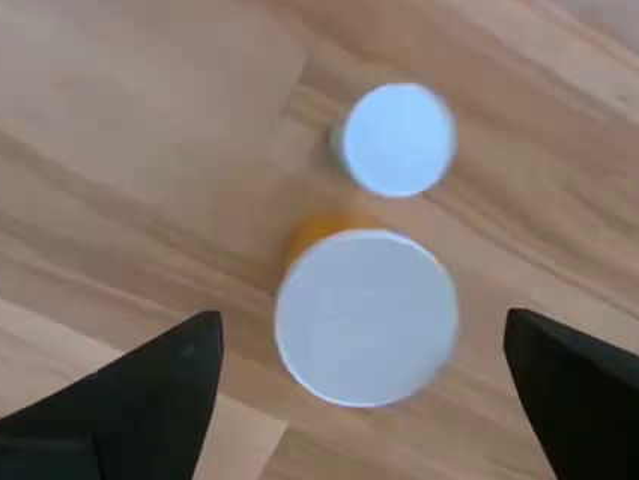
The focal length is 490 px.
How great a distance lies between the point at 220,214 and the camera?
174 millimetres

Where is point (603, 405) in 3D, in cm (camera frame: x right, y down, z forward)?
(4.3, 2.5, 7.3)

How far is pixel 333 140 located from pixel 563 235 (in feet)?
0.312

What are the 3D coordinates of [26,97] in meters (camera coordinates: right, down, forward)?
(-0.098, -0.048, 0.162)

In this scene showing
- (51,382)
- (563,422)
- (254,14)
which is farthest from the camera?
(51,382)

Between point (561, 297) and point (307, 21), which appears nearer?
point (307, 21)

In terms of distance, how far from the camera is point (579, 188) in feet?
0.594

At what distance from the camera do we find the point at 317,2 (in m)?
0.162

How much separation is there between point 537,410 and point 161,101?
0.473 ft

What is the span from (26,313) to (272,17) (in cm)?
13.7

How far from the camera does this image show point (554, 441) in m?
0.087

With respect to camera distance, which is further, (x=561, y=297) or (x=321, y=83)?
(x=561, y=297)

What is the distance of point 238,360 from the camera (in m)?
0.186

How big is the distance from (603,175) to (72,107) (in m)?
0.192

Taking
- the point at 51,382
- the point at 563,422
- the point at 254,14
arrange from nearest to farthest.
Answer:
1. the point at 563,422
2. the point at 254,14
3. the point at 51,382

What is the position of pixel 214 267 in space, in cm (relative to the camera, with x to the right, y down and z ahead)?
(-3.8, 1.0, 17.8)

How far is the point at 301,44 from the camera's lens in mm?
165

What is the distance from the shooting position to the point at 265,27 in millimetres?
163

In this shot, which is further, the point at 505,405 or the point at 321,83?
the point at 505,405

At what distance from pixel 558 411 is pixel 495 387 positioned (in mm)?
118

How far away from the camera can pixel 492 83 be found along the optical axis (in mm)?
171

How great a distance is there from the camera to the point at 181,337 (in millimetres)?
89

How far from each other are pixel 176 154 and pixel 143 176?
1.4 centimetres
